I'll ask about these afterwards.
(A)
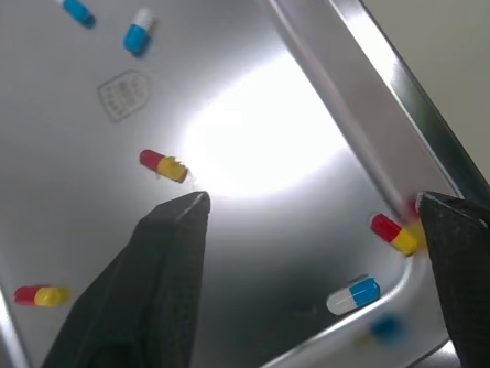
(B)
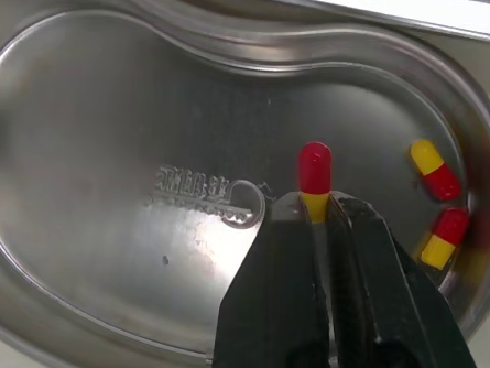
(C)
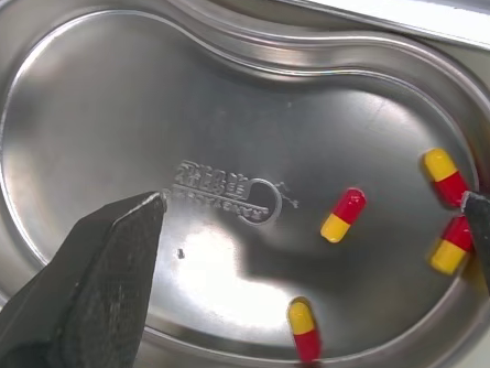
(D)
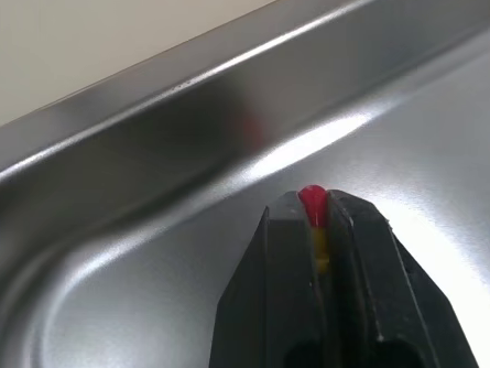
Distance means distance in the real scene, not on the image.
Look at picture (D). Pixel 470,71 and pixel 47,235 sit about five inches from each other.
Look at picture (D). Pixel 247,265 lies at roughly three inches from the camera.
